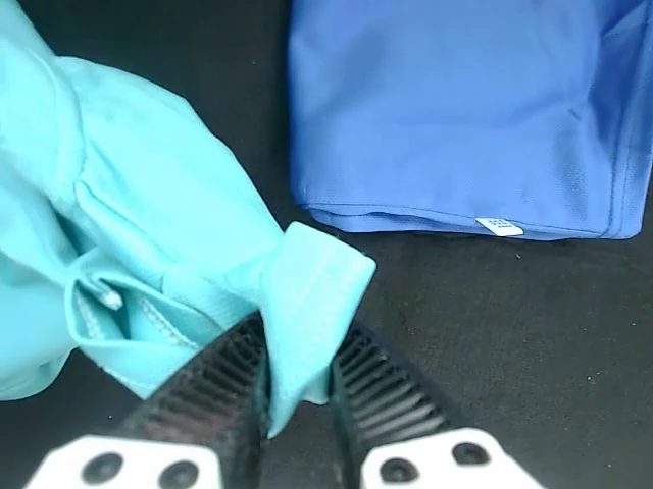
The folded blue shirt at (x=460, y=111) appears at a camera distance of 22.4 centimeters.
Checking point (x=89, y=428) against point (x=383, y=189), the one with less depth is point (x=383, y=189).
The camera sees point (x=20, y=403) at a depth of 26.2 centimeters.
Ranking point (x=553, y=242) and point (x=375, y=33) by depth, the farther comes out as point (x=553, y=242).
From the lens, point (x=298, y=383) is about 11.0 centimeters away.
The camera's distance to point (x=634, y=400) comes out to 29.2 centimeters.
